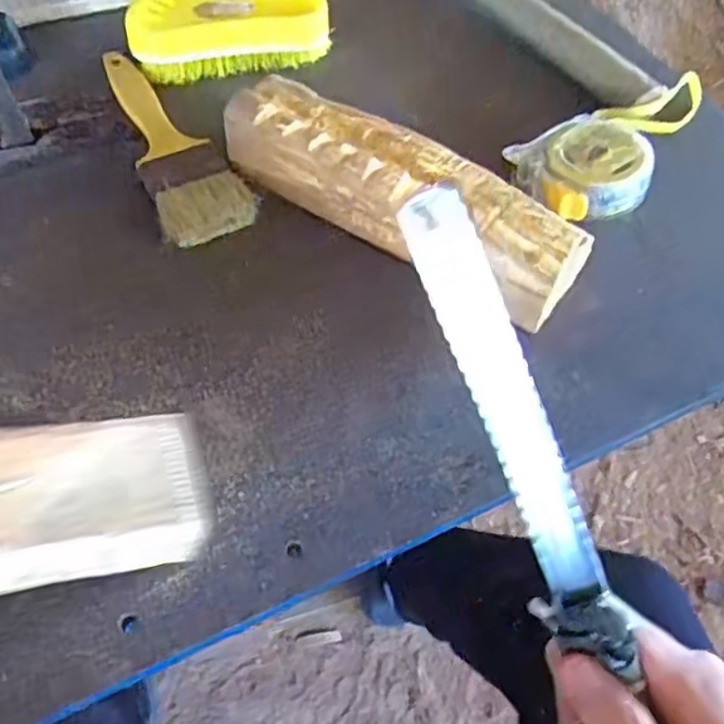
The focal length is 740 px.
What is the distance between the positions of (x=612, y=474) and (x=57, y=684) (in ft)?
3.40

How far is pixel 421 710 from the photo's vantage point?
3.188ft

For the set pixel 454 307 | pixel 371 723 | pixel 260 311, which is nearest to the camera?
pixel 454 307

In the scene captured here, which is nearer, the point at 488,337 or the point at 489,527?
the point at 488,337

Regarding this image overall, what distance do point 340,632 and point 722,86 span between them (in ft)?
5.16

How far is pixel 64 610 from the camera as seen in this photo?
0.29 meters

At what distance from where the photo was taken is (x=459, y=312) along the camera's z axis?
249mm

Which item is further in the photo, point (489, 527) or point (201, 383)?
point (489, 527)

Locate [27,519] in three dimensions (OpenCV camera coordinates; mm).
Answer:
(-116, 55, 257)

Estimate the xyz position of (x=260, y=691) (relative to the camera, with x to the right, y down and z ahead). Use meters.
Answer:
(-0.132, 0.430, 0.965)

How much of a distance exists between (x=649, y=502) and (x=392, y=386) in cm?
92.7

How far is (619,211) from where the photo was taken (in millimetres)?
412

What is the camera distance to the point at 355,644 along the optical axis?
1.01 meters

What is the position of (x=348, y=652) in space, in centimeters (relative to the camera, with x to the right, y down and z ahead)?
(-1.8, 39.3, 100.1)

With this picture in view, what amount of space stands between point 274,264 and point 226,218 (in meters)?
0.04

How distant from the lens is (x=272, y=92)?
16.16 inches

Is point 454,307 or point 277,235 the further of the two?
point 277,235

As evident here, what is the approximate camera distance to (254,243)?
1.331 ft

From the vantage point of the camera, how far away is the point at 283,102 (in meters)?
0.41

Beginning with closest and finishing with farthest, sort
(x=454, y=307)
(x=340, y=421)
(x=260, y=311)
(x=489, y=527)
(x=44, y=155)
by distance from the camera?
(x=454, y=307) < (x=340, y=421) < (x=260, y=311) < (x=44, y=155) < (x=489, y=527)

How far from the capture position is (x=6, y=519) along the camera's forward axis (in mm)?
254

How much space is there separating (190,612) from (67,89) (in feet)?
1.11

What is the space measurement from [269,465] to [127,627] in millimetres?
87
